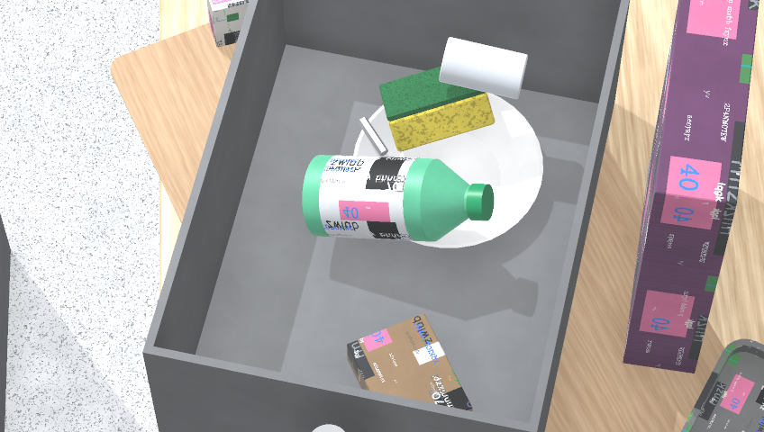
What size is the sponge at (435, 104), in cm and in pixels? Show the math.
Physical size ~ 8.1 cm
Opposite edges: (388, 118), (481, 91)
Apparent size = sqrt((481 - 388)**2 + (118 - 91)**2) = 97 px
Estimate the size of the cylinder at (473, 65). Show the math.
Physical size ~ 6.7 cm
Opposite edges: (442, 58), (522, 77)
Apparent size = sqrt((522 - 442)**2 + (77 - 58)**2) = 82 px
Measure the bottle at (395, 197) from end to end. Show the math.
Physical size ~ 15.6 cm
Opposite edges: (303, 194), (493, 202)
Apparent size = sqrt((493 - 303)**2 + (202 - 194)**2) = 190 px
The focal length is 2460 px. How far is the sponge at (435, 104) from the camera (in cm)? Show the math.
Depth = focal length * physical size / apparent size = 2460 * 8.1 / 97 = 205.4 cm
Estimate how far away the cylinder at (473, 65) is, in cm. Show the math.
Depth = focal length * physical size / apparent size = 2460 * 6.7 / 82 = 201.0 cm
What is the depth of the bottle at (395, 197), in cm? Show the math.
Depth = focal length * physical size / apparent size = 2460 * 15.6 / 190 = 202.0 cm
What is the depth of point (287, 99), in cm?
214.0
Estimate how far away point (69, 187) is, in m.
3.08
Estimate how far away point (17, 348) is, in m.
2.97
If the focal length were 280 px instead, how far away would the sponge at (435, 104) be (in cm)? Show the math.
Depth = focal length * physical size / apparent size = 280 * 8.1 / 97 = 23.4 cm
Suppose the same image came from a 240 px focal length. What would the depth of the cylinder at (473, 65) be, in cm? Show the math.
Depth = focal length * physical size / apparent size = 240 * 6.7 / 82 = 19.6 cm
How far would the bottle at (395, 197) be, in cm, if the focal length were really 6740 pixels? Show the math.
Depth = focal length * physical size / apparent size = 6740 * 15.6 / 190 = 553.4 cm
